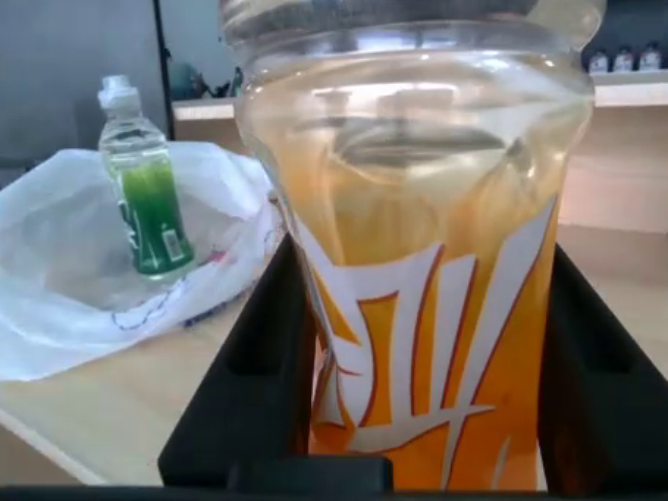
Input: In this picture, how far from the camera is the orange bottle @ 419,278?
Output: about 3 in
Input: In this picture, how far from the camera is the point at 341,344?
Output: about 3 in
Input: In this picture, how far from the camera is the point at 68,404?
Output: about 16 in
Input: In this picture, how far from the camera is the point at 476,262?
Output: about 3 in
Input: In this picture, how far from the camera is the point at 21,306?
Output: about 20 in
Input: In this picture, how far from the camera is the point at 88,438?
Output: about 15 in
